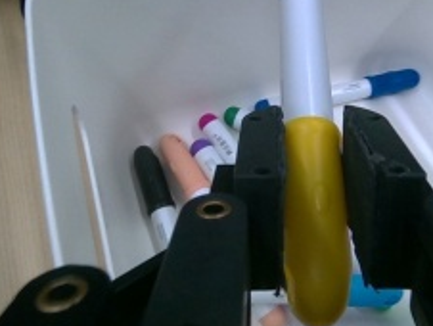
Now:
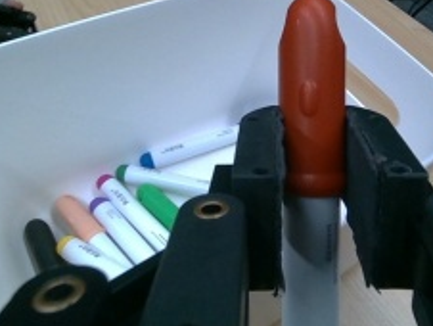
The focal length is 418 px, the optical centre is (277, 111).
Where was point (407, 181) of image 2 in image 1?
on the gripper
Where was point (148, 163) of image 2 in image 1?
[264, 105]
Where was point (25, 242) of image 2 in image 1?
[132, 171]
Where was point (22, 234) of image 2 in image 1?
[129, 162]
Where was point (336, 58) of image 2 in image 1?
moved
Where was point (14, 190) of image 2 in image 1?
[125, 110]
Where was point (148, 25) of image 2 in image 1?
out of view
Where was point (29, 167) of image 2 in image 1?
[144, 88]
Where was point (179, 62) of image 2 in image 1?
out of view
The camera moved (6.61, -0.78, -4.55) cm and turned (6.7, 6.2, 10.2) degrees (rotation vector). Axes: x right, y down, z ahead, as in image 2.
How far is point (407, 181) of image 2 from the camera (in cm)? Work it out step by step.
Same point in image 1: it moves with the camera, so can't triangulate
Estimated depth ≈ 7.3 cm
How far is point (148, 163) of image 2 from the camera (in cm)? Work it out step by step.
Same point in image 1: (264, 105)
Lens distortion: small
Corrected for the turn = (264, 105) rotated by (-6.7, -6.2, -10.2) degrees = (222, 160)
Shift in x = 222 - 148 = 74 px
Pixels from centre = 222 - 277 = -55 px
Depth = (focal length * move right - pixels from centre * move ahead) / shift = (418 * 6.61 - (-55) * (-4.55)) / 74 = (2762.98 - 250.25) / 74 = 2512.73 / 74 = 34.0 cm
